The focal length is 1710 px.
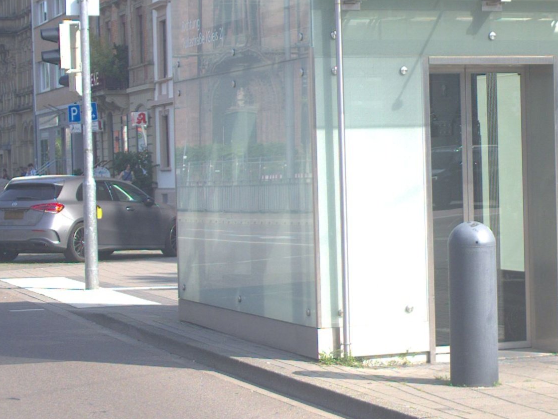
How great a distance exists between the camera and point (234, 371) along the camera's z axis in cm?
1241

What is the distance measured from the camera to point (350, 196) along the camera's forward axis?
11.9 metres

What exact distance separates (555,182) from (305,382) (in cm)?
255

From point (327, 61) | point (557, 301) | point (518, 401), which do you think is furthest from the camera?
point (557, 301)

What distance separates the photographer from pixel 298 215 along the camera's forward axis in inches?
484

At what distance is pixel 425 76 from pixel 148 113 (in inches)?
2220

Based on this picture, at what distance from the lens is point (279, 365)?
12.7 metres

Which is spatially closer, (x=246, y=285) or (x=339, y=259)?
(x=339, y=259)

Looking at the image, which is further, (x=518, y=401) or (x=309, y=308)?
(x=309, y=308)

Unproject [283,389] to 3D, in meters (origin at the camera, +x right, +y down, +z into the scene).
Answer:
(0.03, 1.20, 11.43)

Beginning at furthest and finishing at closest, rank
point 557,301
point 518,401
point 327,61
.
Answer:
point 557,301, point 327,61, point 518,401

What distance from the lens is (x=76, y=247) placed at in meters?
27.6

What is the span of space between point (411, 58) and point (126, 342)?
4.71 metres

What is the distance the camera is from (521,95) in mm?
12877

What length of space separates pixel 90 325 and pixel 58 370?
3.90 metres

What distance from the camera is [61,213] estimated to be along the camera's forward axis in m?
27.7

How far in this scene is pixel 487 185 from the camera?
41.5ft

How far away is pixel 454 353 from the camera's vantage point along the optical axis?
1219cm

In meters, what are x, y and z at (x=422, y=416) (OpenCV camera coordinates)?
(0.86, 1.22, 10.17)

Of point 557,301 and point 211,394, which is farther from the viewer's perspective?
point 557,301

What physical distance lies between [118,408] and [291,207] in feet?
6.92

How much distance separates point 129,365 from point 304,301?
2018 millimetres

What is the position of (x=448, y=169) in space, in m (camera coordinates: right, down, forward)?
(1.21, -0.28, 12.10)
